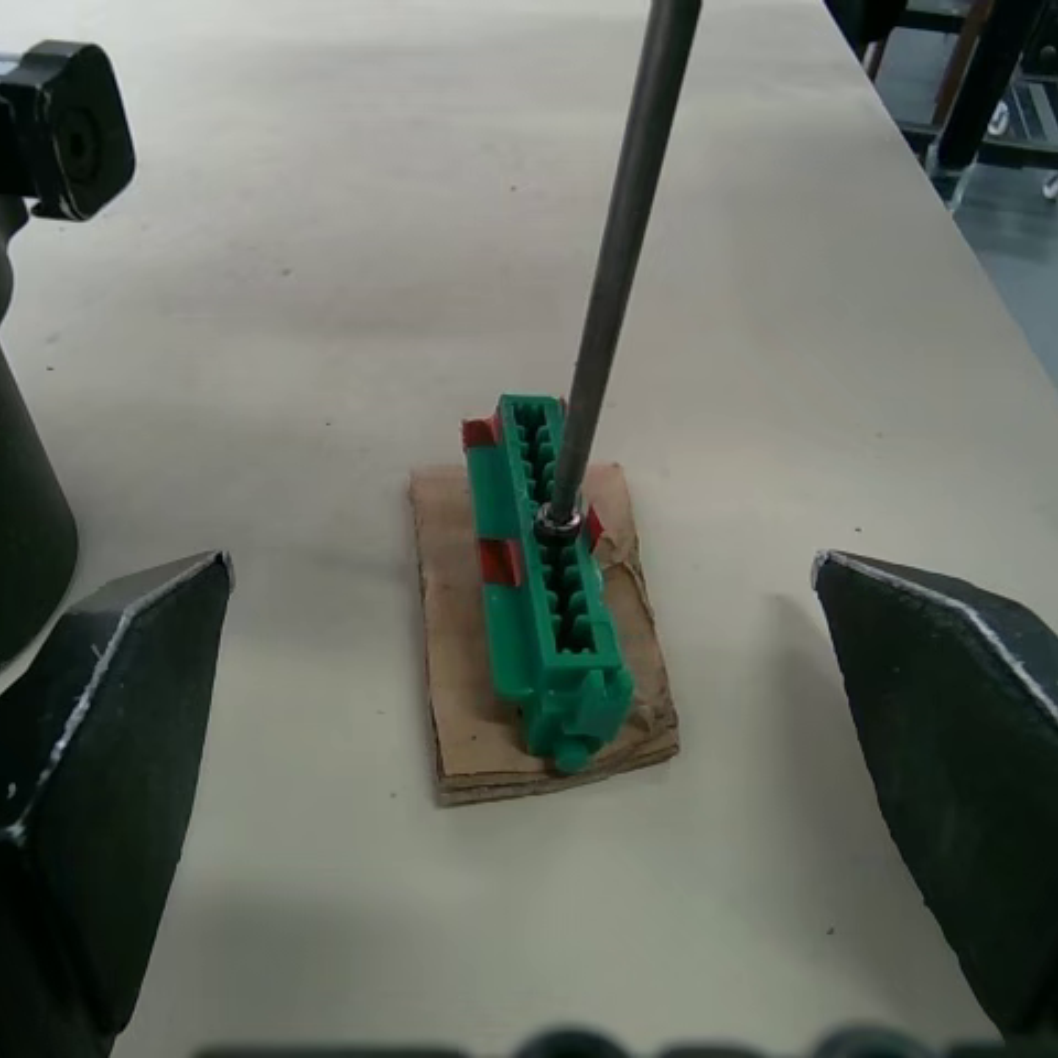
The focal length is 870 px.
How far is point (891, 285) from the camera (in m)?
0.15
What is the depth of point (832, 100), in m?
0.21
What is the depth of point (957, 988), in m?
0.08
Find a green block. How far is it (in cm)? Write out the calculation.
Pixel: (554, 644)
Endpoints: (484, 597), (597, 568)
Span in pixels = √((597 - 484)² + (597 - 568)²) = 117 px
Real span ≈ 1.3 cm
Depth = focal length · real span / span in pixels = 870 · 1.3 / 117 = 9.7 cm
